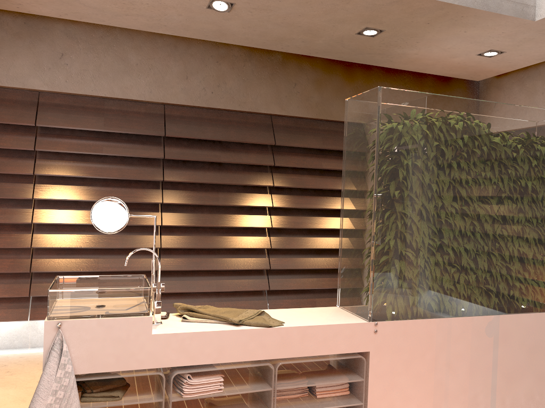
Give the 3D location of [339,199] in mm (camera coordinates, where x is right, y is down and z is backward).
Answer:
(651, -44, -4563)

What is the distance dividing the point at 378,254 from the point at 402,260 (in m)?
0.15

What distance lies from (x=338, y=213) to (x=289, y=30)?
71.4 inches

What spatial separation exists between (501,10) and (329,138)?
1.82 metres

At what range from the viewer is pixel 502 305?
2.69 metres

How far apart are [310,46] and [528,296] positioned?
98.4 inches

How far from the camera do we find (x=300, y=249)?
4.49 metres

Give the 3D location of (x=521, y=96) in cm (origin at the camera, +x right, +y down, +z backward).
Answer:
(242, -105, -459)

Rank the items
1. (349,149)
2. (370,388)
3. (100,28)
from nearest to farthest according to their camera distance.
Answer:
(370,388), (349,149), (100,28)

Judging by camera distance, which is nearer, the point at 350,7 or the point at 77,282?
the point at 77,282

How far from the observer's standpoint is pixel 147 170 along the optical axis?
3955 millimetres

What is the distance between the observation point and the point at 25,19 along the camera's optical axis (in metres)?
3.66

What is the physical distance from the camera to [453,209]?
256 centimetres

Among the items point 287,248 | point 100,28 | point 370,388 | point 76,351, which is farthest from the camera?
point 287,248

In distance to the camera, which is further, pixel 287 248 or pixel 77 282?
pixel 287 248

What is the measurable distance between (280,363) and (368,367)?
1.60 ft

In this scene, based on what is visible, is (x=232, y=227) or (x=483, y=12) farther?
(x=232, y=227)

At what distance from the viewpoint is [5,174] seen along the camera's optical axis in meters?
3.66

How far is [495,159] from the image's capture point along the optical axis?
264 cm

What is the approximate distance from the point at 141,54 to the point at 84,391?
2817 millimetres

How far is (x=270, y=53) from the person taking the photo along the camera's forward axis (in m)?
4.32

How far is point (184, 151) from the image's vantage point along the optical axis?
13.3ft

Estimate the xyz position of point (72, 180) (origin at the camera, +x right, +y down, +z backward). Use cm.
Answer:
(-161, -19, -381)
